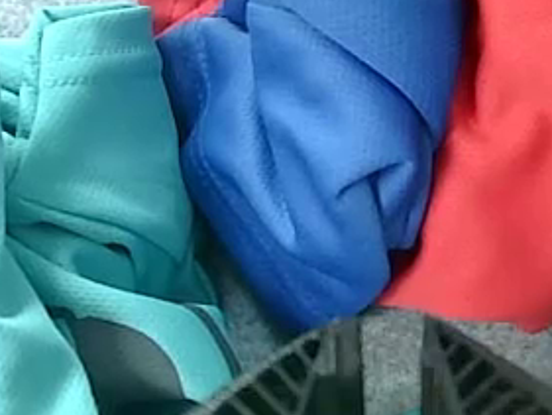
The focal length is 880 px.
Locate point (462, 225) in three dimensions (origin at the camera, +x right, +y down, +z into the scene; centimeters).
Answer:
(4.0, 0.4, 18.8)

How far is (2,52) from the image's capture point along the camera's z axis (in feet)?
0.707

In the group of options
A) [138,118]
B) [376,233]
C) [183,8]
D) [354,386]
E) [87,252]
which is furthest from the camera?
[183,8]

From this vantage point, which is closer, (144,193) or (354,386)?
(354,386)

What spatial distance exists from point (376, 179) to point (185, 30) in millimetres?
88

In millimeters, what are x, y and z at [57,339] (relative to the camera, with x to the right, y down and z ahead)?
(-42, 26, 182)

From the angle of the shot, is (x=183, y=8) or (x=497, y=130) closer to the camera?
(x=497, y=130)

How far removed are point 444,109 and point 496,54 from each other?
1.6 centimetres

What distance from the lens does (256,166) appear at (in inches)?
8.11

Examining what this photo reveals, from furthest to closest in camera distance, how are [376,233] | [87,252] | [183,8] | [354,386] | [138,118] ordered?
[183,8] → [138,118] → [87,252] → [376,233] → [354,386]

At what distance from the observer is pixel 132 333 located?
0.635 ft

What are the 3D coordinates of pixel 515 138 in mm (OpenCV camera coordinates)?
(51, -15, 183)

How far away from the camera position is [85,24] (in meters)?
0.213

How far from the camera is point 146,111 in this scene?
0.227 meters

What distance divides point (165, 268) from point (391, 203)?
0.234 ft

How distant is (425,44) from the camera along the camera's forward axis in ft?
0.574

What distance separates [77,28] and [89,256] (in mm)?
52

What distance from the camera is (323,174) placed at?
0.176m

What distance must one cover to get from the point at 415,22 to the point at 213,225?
0.088 meters

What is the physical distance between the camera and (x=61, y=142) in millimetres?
203

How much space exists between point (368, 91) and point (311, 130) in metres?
0.014

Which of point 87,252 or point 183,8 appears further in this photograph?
point 183,8

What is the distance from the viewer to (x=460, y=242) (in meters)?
0.189
